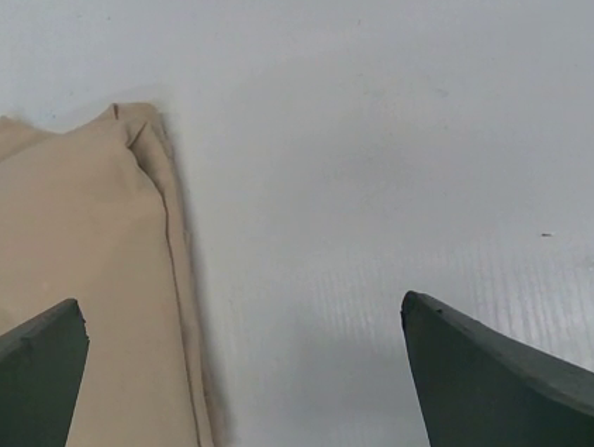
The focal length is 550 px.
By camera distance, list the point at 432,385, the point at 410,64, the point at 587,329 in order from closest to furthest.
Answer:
1. the point at 432,385
2. the point at 587,329
3. the point at 410,64

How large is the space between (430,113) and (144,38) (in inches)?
6.99

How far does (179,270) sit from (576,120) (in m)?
0.205

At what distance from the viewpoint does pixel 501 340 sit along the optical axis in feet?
0.367

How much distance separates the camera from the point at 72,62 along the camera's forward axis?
344mm

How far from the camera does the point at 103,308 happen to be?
0.297 metres

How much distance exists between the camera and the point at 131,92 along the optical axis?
328 mm

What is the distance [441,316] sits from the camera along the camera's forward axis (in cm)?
12.5

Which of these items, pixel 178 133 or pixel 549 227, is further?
pixel 178 133

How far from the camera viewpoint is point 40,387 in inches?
4.34

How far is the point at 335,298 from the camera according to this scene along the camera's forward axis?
272 millimetres

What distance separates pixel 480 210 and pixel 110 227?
0.644 feet

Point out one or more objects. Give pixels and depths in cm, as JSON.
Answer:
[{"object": "beige t-shirt", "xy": [65, 243], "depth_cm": 31.1}]

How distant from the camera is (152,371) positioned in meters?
0.279

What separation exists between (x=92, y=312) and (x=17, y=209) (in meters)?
0.083

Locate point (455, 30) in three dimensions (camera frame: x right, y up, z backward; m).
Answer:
(0.079, 0.097, -0.287)

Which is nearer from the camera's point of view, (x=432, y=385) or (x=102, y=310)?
(x=432, y=385)

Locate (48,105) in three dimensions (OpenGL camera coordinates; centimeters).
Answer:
(-15.9, 7.6, -34.1)
